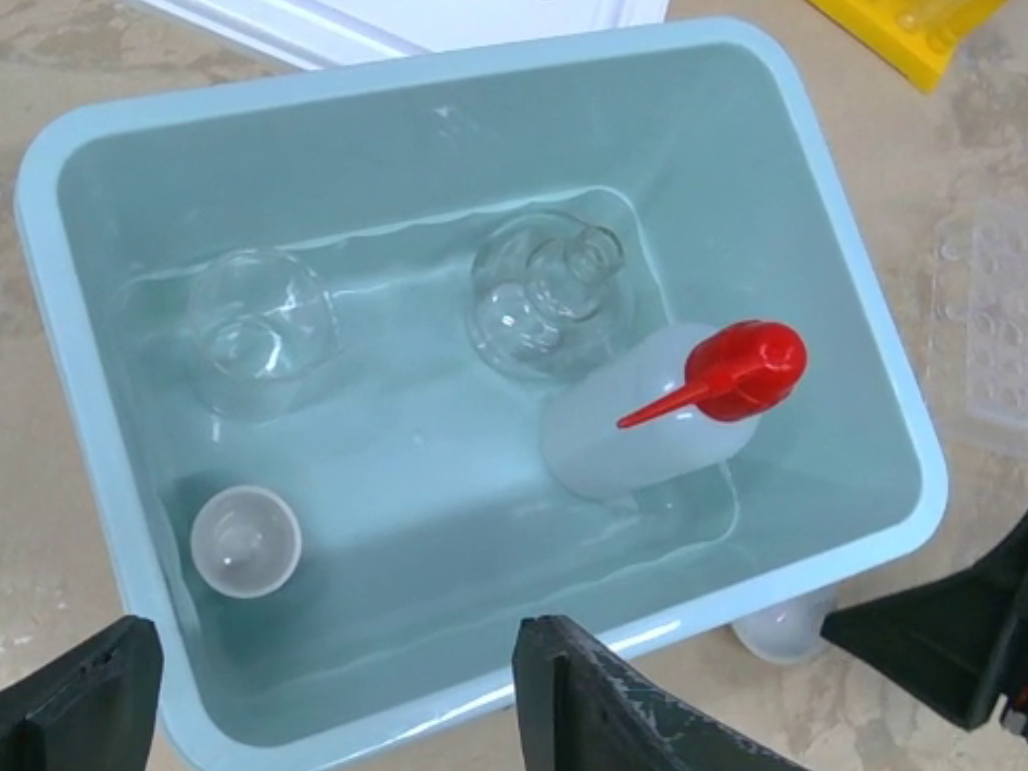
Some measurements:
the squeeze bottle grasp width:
0.06 m
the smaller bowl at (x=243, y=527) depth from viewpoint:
0.37 m
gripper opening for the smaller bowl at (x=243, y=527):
0.04 m
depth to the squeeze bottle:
0.32 m
